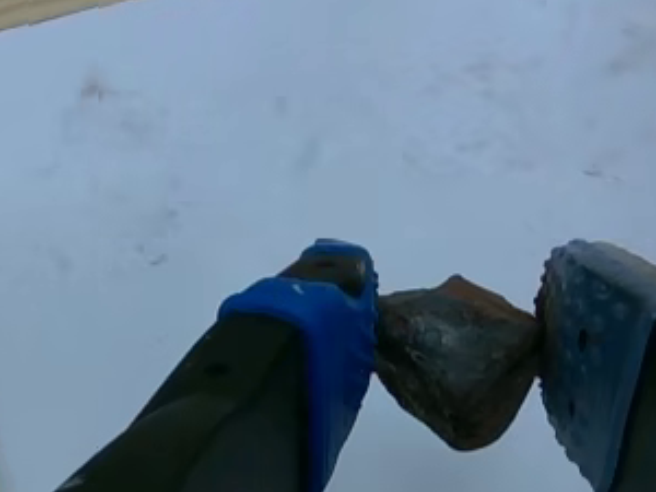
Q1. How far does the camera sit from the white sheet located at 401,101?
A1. Maybe 0.184 m.

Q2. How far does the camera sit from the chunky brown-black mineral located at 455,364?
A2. Maybe 0.134 m.

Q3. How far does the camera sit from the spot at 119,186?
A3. Maybe 0.190 m.

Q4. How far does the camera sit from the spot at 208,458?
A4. Maybe 0.086 m.

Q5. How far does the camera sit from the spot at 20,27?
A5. Maybe 0.192 m.

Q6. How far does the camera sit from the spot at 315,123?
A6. Maybe 0.186 m.

